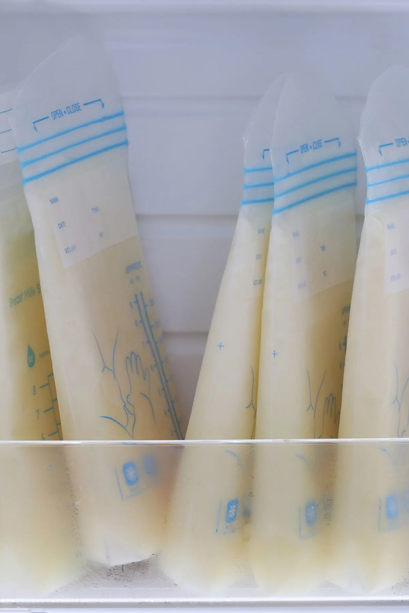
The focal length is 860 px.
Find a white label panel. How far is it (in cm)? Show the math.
Location: (91, 212)
Edge pixels: (61, 255), (124, 167)
Span in the image = √((124 − 61)² + (255 − 167)²) = 108 px
Actual span ≈ 4.0 cm
Distance from the camera = focal length × actual span ÷ span in the image = 860 × 4.0 ÷ 108 = 31.9 cm
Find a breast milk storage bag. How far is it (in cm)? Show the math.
Location: (97, 298)
Edge pixels: (64, 45), (134, 560)
Span in the image = √((134 − 64)² + (560 − 45)²) = 520 px
Actual span ≈ 18.5 cm
Distance from the camera = focal length × actual span ÷ span in the image = 860 × 18.5 ÷ 520 = 30.6 cm
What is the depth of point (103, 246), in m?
0.32
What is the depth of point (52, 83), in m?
0.30
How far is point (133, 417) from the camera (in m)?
0.32
